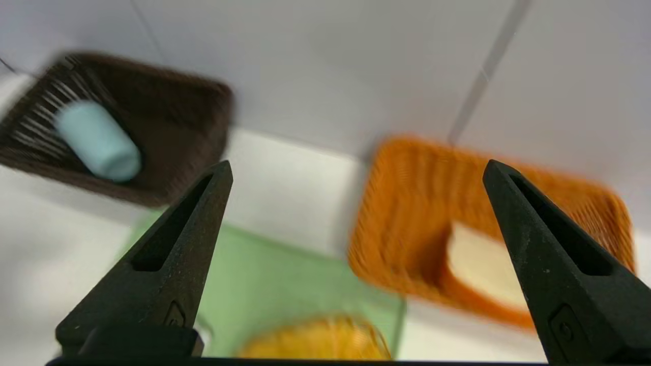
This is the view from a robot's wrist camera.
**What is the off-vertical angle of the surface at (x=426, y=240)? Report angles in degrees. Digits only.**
88

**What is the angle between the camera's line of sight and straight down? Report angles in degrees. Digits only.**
29

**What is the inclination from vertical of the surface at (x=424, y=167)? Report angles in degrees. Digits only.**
15

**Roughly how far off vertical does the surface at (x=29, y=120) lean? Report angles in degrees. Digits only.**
9

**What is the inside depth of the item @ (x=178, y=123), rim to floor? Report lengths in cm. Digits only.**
9.9

